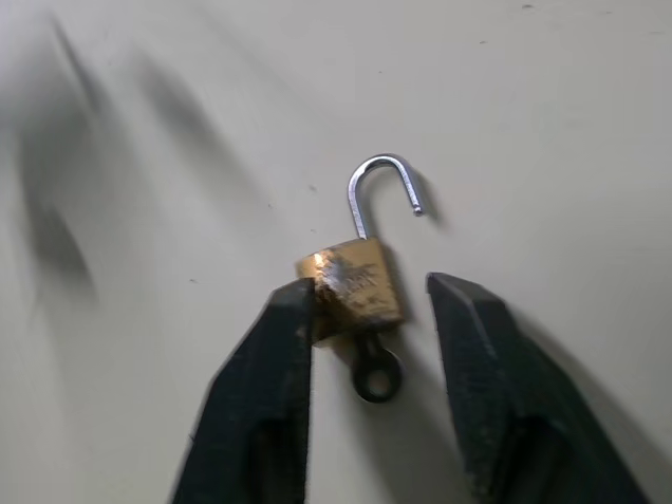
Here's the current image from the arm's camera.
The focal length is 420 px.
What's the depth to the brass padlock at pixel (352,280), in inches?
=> The estimated depth of the brass padlock at pixel (352,280) from the camera is 4.3 inches.
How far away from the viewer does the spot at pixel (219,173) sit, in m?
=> Looking through the camera, the spot at pixel (219,173) is about 0.153 meters away.
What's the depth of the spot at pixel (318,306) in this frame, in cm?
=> In camera coordinates, the spot at pixel (318,306) has a depth of 10.8 centimeters.
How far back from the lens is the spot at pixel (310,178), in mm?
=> From where the picture was taken, the spot at pixel (310,178) is about 137 millimeters away.
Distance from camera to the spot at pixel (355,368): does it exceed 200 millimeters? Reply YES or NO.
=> NO
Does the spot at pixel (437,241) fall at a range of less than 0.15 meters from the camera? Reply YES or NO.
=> YES
